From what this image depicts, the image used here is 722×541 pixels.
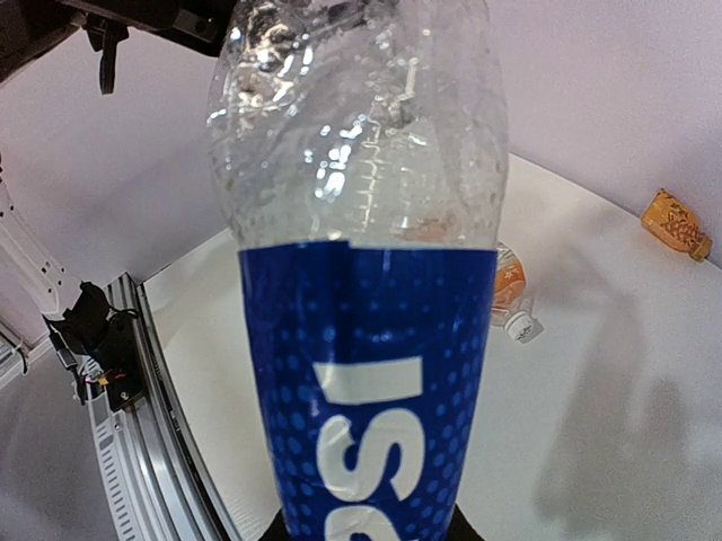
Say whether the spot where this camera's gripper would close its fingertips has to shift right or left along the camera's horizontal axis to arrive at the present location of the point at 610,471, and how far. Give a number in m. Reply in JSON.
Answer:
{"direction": "right", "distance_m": 0.246}

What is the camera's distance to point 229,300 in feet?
1.861

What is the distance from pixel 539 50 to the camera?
1.650 ft

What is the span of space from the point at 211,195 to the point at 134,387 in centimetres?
39.9

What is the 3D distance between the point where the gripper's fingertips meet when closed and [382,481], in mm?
53

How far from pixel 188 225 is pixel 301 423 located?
75.8 centimetres

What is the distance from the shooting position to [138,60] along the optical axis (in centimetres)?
49.1

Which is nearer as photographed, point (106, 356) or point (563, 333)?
point (563, 333)

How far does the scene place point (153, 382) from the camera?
48.4 cm

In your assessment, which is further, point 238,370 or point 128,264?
point 128,264

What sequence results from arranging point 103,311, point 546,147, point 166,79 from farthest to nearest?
point 546,147 > point 166,79 > point 103,311

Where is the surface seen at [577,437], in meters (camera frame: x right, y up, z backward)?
(0.219, -0.173, -0.326)

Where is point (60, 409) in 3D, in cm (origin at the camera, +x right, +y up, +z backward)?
(-50.5, -23.5, -47.4)

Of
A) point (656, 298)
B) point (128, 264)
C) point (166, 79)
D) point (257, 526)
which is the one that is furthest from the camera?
point (128, 264)

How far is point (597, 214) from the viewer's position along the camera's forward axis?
0.527m

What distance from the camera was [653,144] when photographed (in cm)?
42.8

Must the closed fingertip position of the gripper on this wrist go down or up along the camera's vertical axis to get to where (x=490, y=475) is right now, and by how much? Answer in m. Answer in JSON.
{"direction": "down", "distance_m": 0.149}

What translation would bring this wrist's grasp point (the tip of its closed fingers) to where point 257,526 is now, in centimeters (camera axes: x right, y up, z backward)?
(-11.1, -21.7, -23.6)

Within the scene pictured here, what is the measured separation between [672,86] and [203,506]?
78.1 centimetres

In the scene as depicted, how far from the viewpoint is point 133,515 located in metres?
0.346

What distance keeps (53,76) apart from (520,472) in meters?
0.824

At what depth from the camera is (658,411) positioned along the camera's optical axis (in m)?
0.313

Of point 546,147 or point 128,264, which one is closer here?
point 546,147

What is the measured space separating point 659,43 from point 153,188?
83.9cm

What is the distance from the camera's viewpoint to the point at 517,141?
668 mm

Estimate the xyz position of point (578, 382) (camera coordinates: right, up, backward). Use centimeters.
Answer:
(23.7, -12.5, -36.6)

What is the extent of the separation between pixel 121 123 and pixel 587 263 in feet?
2.496
